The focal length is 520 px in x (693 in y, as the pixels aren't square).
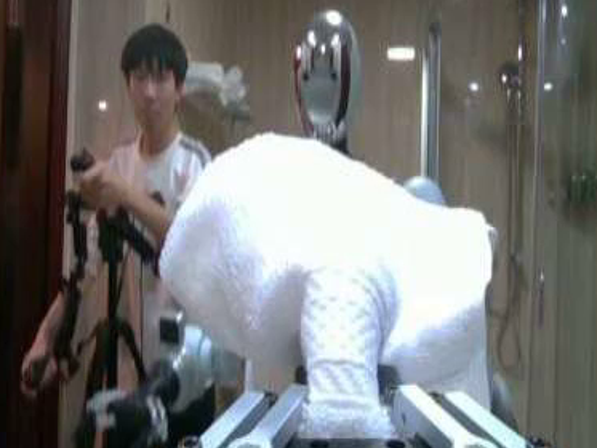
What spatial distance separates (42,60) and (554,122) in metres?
1.862

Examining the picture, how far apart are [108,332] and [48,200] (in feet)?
1.770

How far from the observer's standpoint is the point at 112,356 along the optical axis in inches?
59.02

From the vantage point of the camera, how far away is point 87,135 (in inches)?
75.12

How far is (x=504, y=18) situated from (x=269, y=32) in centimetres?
121.5

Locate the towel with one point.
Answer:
(332, 268)

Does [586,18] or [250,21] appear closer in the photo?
[586,18]

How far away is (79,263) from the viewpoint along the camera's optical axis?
5.009 ft

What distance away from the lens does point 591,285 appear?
1.882 meters

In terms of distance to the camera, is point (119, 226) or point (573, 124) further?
point (573, 124)

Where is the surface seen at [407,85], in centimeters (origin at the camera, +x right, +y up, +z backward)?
(56.7, 53.2, -259.3)

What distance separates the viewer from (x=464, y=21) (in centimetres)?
212.3

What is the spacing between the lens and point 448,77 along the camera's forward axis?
2.229m

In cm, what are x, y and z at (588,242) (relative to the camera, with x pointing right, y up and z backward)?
(109.0, -5.0, -187.4)

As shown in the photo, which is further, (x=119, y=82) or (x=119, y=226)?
(x=119, y=82)

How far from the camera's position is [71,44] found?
6.196 ft

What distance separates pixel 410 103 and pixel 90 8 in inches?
59.36

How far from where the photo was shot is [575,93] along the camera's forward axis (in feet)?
6.270
